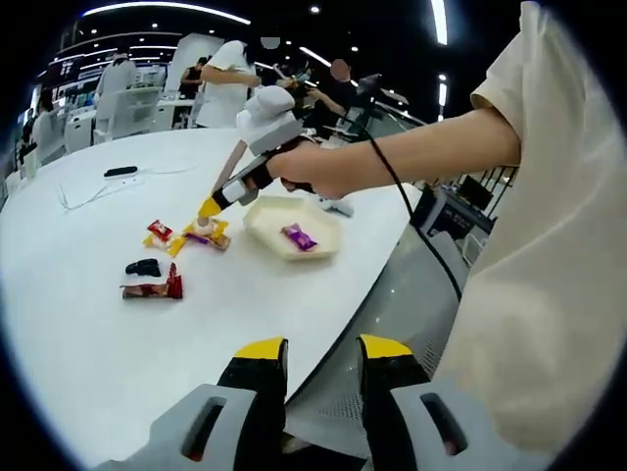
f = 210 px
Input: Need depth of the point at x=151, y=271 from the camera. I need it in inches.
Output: 7.7 in.
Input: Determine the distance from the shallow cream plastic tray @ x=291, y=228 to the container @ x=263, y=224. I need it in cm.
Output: 6.1 cm.
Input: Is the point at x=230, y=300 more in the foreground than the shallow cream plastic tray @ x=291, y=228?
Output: Yes.
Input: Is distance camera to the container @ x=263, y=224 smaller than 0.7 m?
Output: Yes.
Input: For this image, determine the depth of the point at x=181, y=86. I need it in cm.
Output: 239.2 cm.
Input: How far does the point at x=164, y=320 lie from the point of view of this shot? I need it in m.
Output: 0.197 m.
